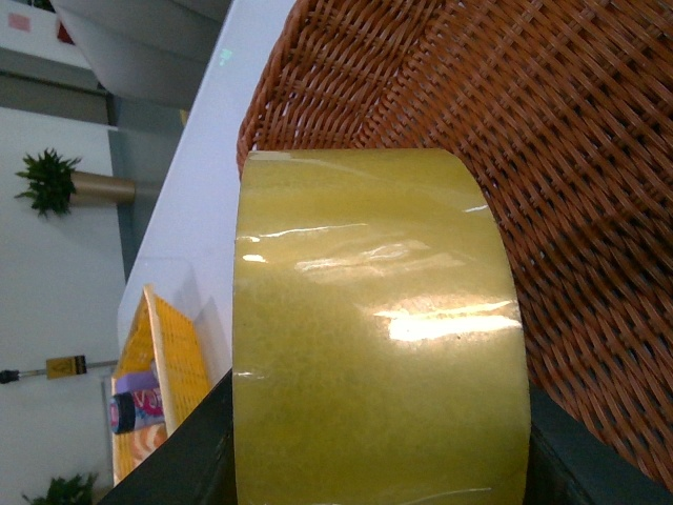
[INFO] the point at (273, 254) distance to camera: 7 cm
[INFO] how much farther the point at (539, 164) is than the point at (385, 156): 8 cm
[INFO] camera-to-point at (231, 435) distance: 7 cm
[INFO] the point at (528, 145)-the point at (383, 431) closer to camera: the point at (383, 431)
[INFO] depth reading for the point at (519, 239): 18 cm
